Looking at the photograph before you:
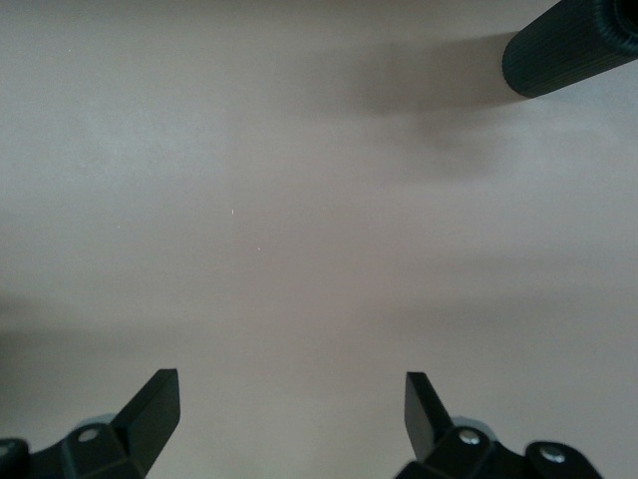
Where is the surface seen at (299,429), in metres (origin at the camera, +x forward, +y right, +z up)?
(0.635, -0.036, -0.312)

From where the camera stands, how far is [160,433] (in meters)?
0.133

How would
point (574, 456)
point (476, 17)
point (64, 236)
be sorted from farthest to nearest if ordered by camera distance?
point (64, 236) → point (476, 17) → point (574, 456)

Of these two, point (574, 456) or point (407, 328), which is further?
point (407, 328)

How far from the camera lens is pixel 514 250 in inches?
23.32

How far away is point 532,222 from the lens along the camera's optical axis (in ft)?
1.922

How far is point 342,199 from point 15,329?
0.554 m

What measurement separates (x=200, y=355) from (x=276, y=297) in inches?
6.13

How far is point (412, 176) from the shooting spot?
1.882ft

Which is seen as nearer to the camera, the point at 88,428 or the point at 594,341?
the point at 88,428

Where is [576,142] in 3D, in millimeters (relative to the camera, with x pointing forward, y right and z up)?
(568, 380, 147)

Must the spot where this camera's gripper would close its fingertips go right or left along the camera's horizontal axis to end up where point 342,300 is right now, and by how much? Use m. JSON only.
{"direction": "right", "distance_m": 0.044}

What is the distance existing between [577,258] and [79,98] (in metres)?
0.786

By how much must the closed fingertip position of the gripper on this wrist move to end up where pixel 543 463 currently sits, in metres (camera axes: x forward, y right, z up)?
(-0.070, 0.065, 0.005)

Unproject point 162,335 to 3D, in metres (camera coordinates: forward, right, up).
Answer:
(0.608, -0.251, -0.150)

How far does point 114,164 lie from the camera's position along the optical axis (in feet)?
1.861

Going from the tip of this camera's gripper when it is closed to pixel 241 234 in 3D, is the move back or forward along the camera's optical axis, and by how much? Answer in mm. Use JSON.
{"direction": "forward", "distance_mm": 421}

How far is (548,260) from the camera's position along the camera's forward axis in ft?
1.953

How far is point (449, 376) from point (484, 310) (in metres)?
0.122

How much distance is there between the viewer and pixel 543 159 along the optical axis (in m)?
0.572

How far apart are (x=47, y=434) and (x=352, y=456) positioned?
0.507 meters

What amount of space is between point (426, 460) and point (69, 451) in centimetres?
9.3

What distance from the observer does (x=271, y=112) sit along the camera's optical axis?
0.558 meters

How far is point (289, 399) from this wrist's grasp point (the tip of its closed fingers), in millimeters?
505

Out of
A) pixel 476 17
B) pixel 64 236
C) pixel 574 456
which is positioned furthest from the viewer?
pixel 64 236

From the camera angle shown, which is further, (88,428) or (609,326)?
(609,326)

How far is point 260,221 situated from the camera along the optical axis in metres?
0.582
